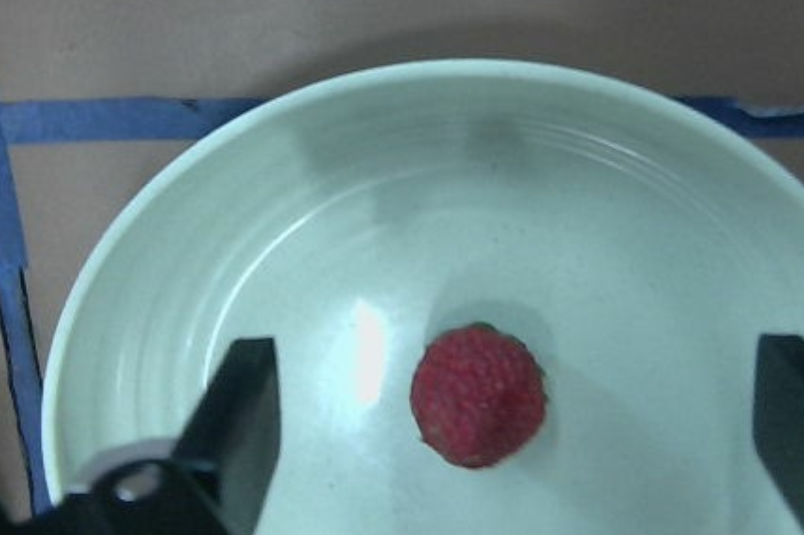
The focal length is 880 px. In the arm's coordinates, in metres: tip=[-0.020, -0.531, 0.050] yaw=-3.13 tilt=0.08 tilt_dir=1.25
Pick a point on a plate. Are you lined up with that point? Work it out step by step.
Plate: pixel (386, 209)
Spot straight below the gripper: (511, 263)
Offset right in the image ≈ -0.029 m
Offset up in the image ≈ 0.014 m
Image right, in the arm's axes = (cos(yaw), sin(yaw)) = (cos(-3.13), sin(-3.13)) = (-1.000, -0.012)
Image up, in the arm's axes = (-sin(yaw), cos(yaw)) = (0.012, -1.000)
Move = offset right · image right + offset up · image up = -0.029 · (-1.000, -0.012) + 0.014 · (0.012, -1.000) = (0.029, -0.014) m
Target = tip + move = (-0.020, -0.531) + (0.029, -0.014) = (0.009, -0.545) m
Length of the move = √(0.029² + (-0.014)²) = 0.032 m
Lined up (within 0.02 m)? 0.032 ≥ 0.02, so no
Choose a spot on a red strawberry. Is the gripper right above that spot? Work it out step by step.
Red strawberry: pixel (478, 398)
Spot straight below the gripper: (511, 263)
Offset right in the image ≈ -0.007 m
Offset up in the image ≈ -0.027 m
Image right, in the arm's axes = (cos(yaw), sin(yaw)) = (cos(-3.13), sin(-3.13)) = (-1.000, -0.012)
Image up, in the arm's axes = (-sin(yaw), cos(yaw)) = (0.012, -1.000)
Move = offset right · image right + offset up · image up = -0.007 · (-1.000, -0.012) + (-0.027) · (0.012, -1.000) = (0.007, 0.027) m
Target = tip + move = (-0.020, -0.531) + (0.007, 0.027) = (-0.013, -0.504) m
Length of the move = √(0.007² + 0.027²) = 0.028 m
Lined up (within 0.02 m)? 0.028 ≥ 0.02, so no
